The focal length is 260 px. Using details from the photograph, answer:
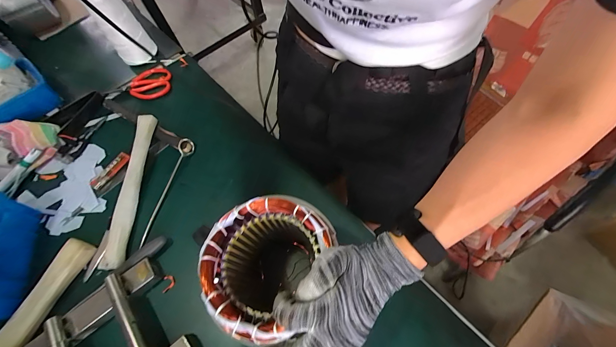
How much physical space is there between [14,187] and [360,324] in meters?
0.68

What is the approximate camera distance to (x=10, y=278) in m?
0.42

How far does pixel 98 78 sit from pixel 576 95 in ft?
3.44

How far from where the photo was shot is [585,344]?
760 millimetres

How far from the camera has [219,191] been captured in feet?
1.65

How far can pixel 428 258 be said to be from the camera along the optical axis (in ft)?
0.86

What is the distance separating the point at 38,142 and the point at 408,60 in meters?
0.73

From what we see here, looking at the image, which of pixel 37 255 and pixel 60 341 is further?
pixel 37 255

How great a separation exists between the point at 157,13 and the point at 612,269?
2166 millimetres

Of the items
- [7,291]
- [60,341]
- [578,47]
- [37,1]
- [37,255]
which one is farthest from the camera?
[37,1]

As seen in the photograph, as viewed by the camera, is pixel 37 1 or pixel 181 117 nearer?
pixel 181 117

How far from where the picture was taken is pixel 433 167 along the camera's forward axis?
44.9 cm

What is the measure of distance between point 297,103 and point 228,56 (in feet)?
5.08

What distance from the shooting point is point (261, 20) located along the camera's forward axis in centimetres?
159.3

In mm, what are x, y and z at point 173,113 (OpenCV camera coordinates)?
(-295, -132, 577)

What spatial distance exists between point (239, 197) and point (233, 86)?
135.5 centimetres

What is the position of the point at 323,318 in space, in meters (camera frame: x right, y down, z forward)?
(0.013, 0.124, 0.226)

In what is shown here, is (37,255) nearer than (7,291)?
No

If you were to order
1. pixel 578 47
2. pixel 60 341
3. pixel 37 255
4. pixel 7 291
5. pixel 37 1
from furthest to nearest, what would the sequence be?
pixel 37 1
pixel 37 255
pixel 7 291
pixel 60 341
pixel 578 47

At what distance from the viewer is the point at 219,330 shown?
398 mm

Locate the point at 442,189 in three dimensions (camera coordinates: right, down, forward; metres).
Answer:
(0.135, 0.016, 0.265)

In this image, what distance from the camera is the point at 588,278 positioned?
3.281 ft

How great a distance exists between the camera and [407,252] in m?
0.26
